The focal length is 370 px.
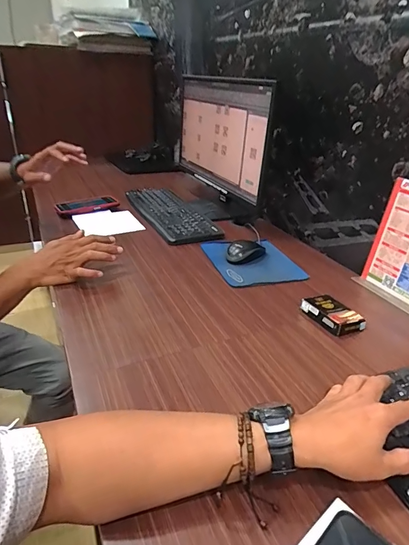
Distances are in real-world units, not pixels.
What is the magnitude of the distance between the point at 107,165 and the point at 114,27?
0.671 metres

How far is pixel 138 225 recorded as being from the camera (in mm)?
1096

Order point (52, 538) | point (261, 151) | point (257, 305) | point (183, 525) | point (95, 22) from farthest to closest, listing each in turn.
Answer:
1. point (95, 22)
2. point (52, 538)
3. point (261, 151)
4. point (257, 305)
5. point (183, 525)

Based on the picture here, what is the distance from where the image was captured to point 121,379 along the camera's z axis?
0.498 meters

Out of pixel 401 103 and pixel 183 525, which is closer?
pixel 183 525

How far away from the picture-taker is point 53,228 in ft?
3.669

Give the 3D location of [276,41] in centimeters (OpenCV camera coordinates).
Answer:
(19.2, -61.6, 98.5)

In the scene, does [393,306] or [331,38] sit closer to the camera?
[393,306]

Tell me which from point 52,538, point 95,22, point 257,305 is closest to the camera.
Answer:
point 257,305

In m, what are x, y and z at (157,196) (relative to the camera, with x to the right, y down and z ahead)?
(-0.154, -0.248, 1.210)

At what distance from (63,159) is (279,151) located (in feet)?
1.884

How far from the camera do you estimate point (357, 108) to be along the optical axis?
30.37 inches

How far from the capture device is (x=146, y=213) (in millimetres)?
1094

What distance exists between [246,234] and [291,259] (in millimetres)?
165

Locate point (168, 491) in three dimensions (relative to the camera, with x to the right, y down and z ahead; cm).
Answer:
(-3.2, 19.4, 32.8)

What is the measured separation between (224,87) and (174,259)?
1.697ft

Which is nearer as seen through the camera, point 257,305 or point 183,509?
point 183,509

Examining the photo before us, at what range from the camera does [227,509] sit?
34.8 centimetres

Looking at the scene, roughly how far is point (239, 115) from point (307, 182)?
0.248 metres

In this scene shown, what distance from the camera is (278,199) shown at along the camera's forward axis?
106.1 cm

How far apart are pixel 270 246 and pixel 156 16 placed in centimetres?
145.8

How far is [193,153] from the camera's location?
4.051 feet

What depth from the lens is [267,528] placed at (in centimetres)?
33.3
